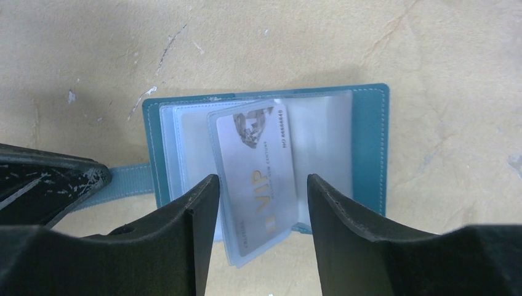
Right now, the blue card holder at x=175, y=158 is 6.2 centimetres from the gripper tips.
